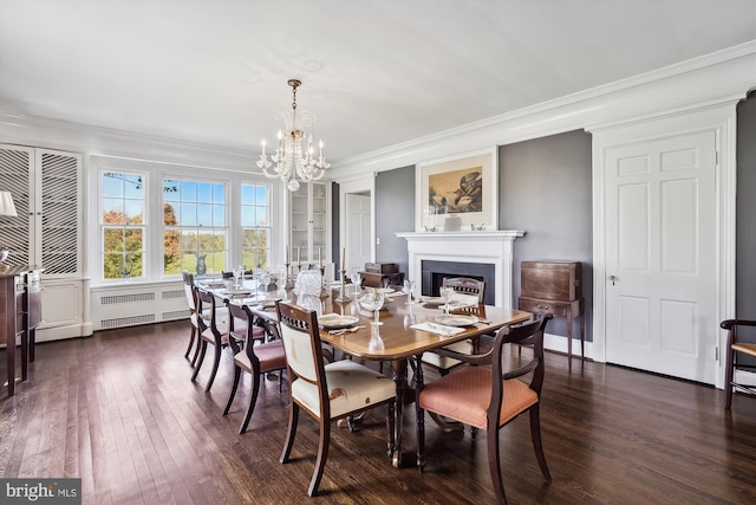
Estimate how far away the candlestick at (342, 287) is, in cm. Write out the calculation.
Edge pixels: (343, 270), (340, 303)
Real span ≈ 26.6 cm
Apparent span = √((343 − 340)² + (303 − 270)²) = 33 px
Focal length ≈ 370 px
Depth = focal length × real span ÷ apparent span = 370 × 26.6 ÷ 33 = 298.2 cm
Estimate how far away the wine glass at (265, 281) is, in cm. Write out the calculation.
Edge pixels: (265, 269), (265, 292)
Real span ≈ 21.3 cm
Apparent span = 292 − 269 = 23 px
Depth = focal length × real span ÷ apparent span = 370 × 21.3 ÷ 23 = 342.7 cm
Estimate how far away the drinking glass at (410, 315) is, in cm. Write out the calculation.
Edge pixels: (409, 303), (409, 327)
Real span ≈ 15.4 cm
Apparent span = 327 − 303 = 24 px
Depth = focal length × real span ÷ apparent span = 370 × 15.4 ÷ 24 = 237.4 cm
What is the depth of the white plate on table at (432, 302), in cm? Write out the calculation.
Edge pixels: (420, 302), (444, 303)
Real span ≈ 19.5 cm
Apparent span = √((444 − 420)² + (303 − 302)²) = 24 px
Depth = focal length × real span ÷ apparent span = 370 × 19.5 ÷ 24 = 300.6 cm
